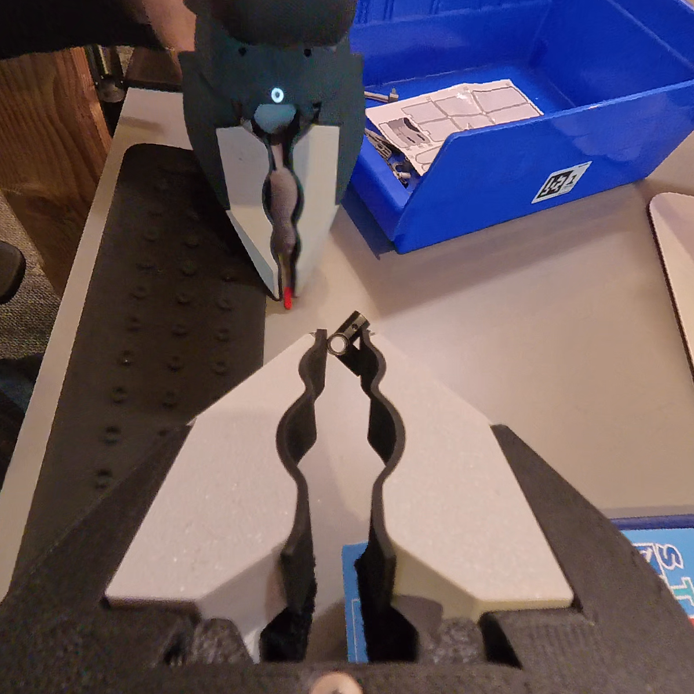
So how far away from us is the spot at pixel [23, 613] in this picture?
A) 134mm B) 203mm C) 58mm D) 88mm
C
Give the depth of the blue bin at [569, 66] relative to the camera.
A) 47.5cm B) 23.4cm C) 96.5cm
A
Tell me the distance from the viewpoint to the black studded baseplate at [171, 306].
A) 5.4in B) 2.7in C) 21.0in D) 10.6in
D
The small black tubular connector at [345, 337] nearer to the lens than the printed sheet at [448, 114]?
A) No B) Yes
B
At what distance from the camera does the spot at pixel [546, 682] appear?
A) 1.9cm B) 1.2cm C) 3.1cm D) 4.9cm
D
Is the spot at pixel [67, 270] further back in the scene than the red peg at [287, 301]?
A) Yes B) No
A
